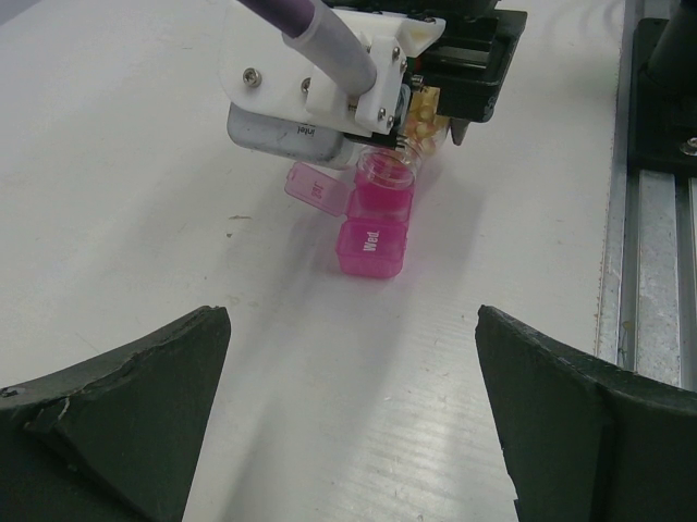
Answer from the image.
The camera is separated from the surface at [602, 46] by 37.7 centimetres.
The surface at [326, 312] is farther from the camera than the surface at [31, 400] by 18.5 centimetres.
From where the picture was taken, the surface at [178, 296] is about 26.7 centimetres away.
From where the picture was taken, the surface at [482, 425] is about 20.5 centimetres away.
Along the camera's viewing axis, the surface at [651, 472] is 6.1 centimetres out.
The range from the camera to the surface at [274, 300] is 25.8 centimetres.
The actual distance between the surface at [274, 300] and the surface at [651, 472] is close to 21.5 centimetres.
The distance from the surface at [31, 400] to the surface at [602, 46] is 46.9 centimetres.
